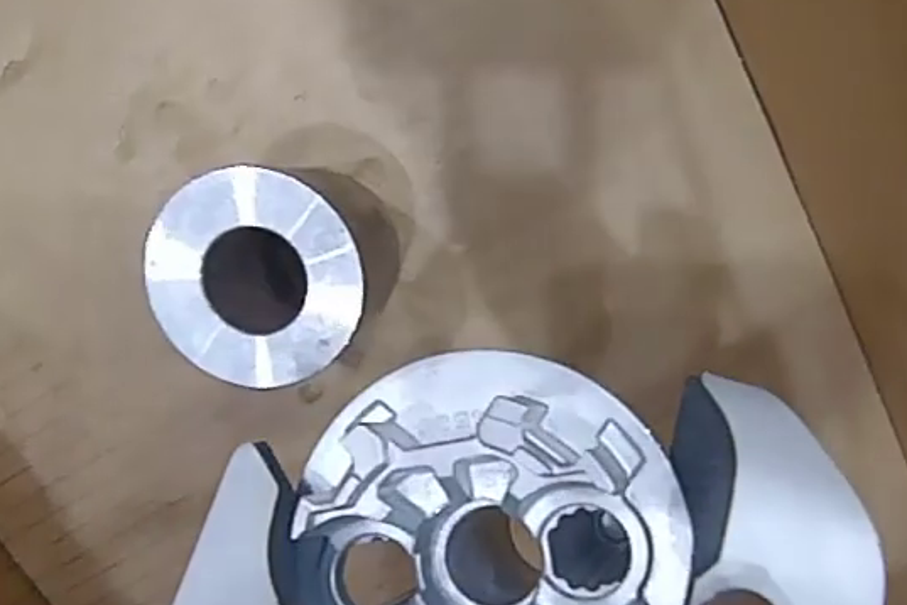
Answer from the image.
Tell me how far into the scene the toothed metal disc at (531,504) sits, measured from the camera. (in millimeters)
110 millimeters
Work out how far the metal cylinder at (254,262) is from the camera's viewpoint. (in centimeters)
15.2 centimeters
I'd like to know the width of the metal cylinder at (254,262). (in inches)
1.5 inches
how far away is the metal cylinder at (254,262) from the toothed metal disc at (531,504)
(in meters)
0.079 meters
